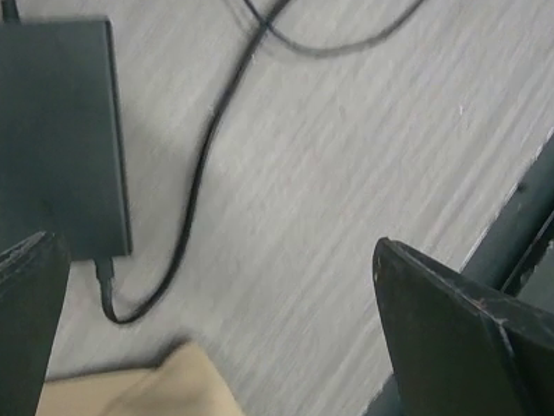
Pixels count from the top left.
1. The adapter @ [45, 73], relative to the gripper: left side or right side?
left
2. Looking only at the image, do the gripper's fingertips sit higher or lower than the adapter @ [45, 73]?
lower
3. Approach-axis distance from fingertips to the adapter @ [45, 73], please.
roughly 100mm
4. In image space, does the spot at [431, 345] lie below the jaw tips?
yes
